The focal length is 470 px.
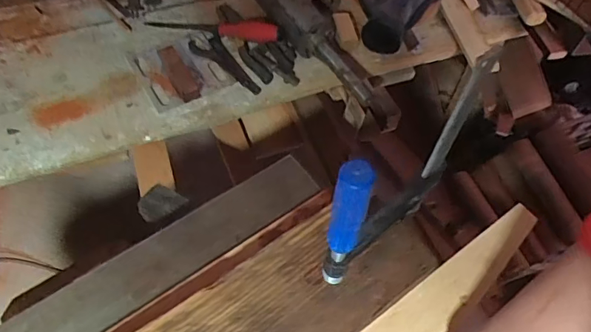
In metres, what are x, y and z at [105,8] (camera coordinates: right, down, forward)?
(-0.360, -0.299, 0.885)

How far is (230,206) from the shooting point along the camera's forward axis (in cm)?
53.8

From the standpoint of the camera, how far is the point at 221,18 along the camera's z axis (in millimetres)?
862

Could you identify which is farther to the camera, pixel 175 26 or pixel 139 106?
pixel 175 26

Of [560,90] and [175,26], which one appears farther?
[560,90]

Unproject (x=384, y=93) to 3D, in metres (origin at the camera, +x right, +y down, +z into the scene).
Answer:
(0.173, -0.141, 0.907)

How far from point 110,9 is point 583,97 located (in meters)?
1.42

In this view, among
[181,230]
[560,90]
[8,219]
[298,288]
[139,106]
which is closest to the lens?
[298,288]

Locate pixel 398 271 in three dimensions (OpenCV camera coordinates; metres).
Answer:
(0.102, 0.104, 0.462)

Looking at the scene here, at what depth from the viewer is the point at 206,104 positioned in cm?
75.3

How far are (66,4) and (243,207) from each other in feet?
2.04

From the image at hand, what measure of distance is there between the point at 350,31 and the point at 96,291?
59.2 cm

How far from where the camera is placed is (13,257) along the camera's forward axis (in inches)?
49.73

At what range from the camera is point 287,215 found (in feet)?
1.76

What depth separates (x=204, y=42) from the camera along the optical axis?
830mm

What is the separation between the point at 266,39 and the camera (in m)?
0.80

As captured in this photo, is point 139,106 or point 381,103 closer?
point 139,106

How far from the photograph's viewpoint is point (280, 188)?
0.56 m

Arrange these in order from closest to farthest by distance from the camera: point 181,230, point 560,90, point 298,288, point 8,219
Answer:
point 298,288 → point 181,230 → point 8,219 → point 560,90

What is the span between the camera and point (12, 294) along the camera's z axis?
127.5 cm

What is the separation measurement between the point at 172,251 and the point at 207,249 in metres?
0.04

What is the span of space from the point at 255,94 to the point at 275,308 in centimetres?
42.9

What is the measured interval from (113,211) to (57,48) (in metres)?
0.64
